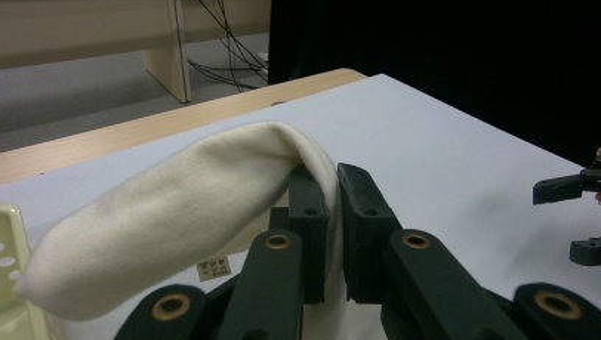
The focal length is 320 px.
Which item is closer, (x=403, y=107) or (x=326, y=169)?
(x=326, y=169)

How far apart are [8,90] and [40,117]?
15.25 inches

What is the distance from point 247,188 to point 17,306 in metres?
0.252

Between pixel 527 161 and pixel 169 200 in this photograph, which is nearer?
pixel 169 200

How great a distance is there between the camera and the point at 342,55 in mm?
1421

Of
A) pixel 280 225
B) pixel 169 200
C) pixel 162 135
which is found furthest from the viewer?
pixel 162 135

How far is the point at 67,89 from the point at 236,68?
3.216ft

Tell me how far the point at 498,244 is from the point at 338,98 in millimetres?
344

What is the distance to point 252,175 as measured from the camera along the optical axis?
113 mm

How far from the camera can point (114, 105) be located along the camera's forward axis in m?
1.743

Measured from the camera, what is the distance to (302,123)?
49.1 centimetres

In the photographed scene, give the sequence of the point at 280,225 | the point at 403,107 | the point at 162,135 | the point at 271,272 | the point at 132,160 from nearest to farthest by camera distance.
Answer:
the point at 271,272
the point at 280,225
the point at 132,160
the point at 162,135
the point at 403,107

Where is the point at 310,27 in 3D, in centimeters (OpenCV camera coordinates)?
(4.3, -63.3, 141.8)

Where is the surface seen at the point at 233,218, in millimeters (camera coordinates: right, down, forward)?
(-23, 17, 111)

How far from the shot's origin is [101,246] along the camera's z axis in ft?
0.324

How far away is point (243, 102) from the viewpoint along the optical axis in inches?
22.30

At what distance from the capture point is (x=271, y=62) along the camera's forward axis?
1.615 metres

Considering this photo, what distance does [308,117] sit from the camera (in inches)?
19.94

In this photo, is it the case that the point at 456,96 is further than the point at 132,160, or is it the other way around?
the point at 456,96

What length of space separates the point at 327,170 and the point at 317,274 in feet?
0.109

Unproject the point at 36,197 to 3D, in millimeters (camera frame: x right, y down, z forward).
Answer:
(-270, 28, 325)

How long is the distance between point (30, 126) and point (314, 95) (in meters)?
1.638

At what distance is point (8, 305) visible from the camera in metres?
0.240
